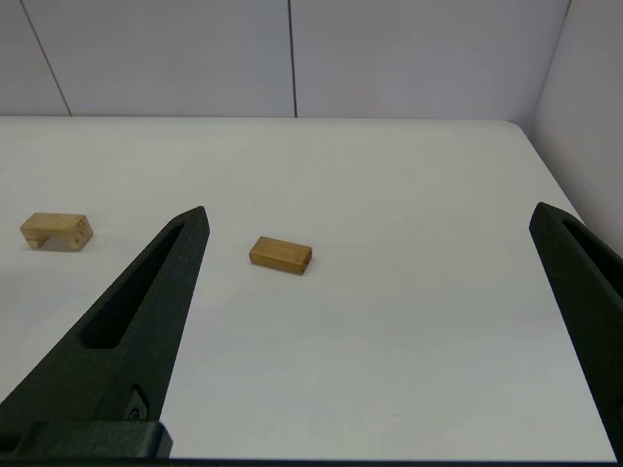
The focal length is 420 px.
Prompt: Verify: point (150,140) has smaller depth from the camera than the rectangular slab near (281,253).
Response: No.

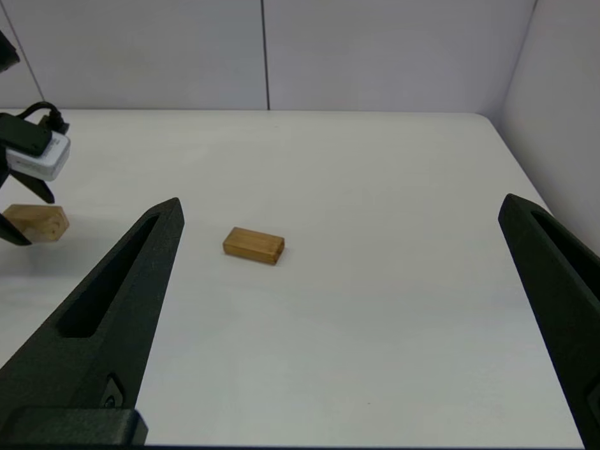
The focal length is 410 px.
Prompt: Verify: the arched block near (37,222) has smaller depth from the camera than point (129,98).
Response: Yes.

